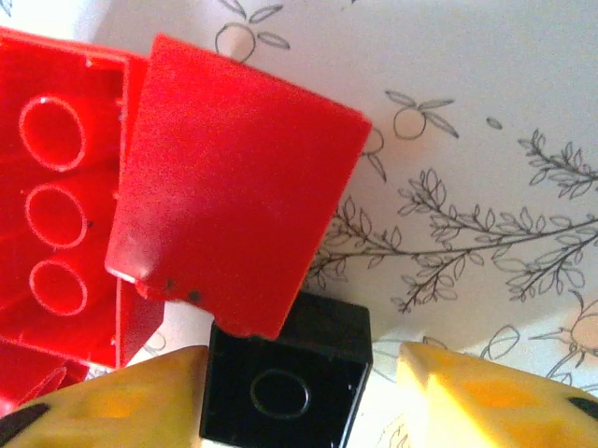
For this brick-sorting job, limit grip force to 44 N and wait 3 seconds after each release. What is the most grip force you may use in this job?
I may use at most 44 N of grip force.
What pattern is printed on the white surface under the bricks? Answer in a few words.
Line drawings of leafy branches and fruit
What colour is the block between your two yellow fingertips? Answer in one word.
Black
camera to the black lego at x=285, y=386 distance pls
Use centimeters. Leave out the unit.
7.7
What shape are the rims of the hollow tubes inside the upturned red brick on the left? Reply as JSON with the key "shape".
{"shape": "round"}
